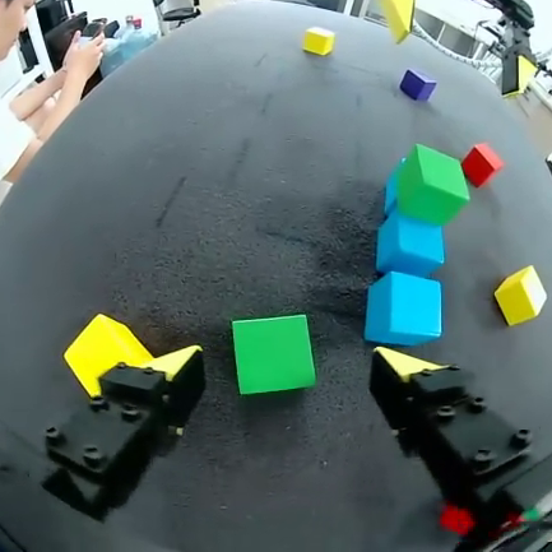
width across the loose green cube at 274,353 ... 1.3 in
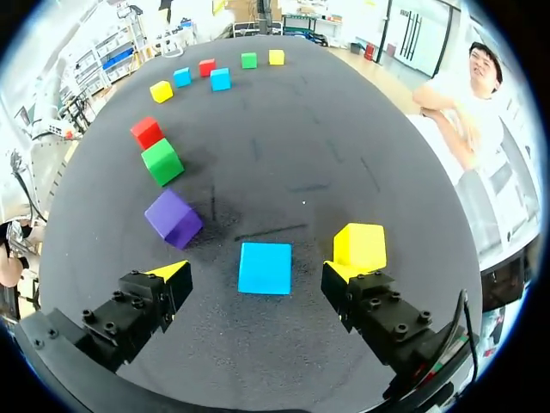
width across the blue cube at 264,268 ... 1.2 in
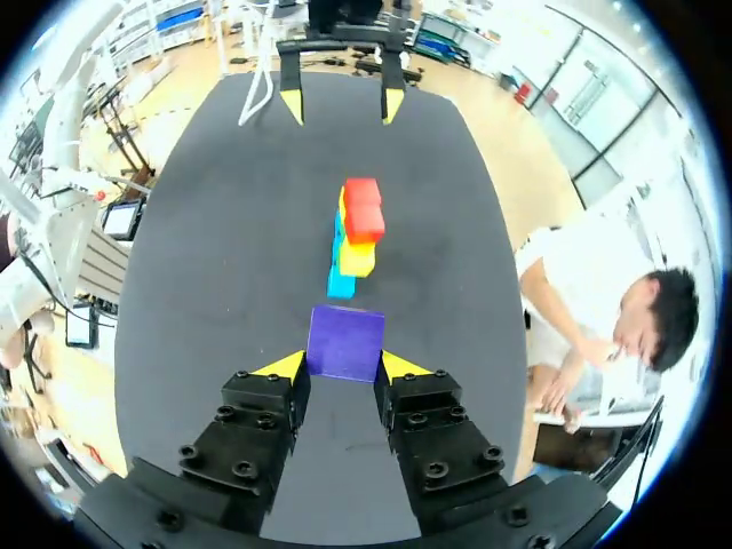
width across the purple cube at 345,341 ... 1.1 in
